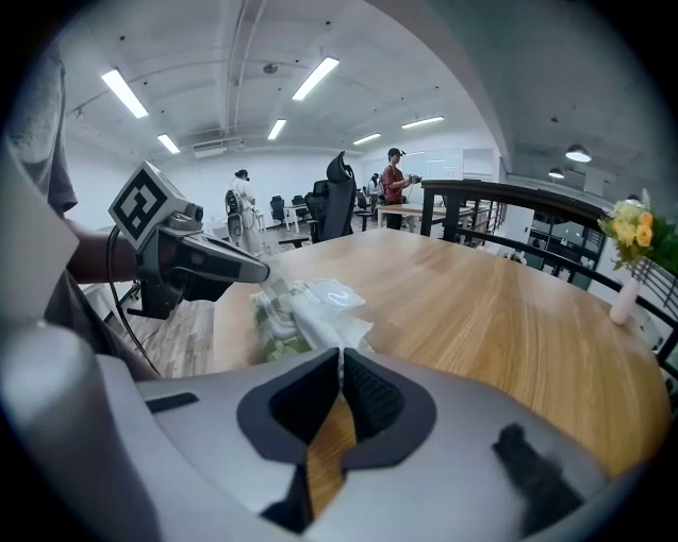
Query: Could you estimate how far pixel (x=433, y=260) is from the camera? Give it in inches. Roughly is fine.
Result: Approximately 17 in
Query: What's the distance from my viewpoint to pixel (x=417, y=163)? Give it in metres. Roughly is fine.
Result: Approximately 4.19 m
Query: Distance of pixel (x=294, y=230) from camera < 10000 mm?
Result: Yes
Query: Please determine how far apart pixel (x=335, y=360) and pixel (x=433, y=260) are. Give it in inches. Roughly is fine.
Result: Approximately 18 in
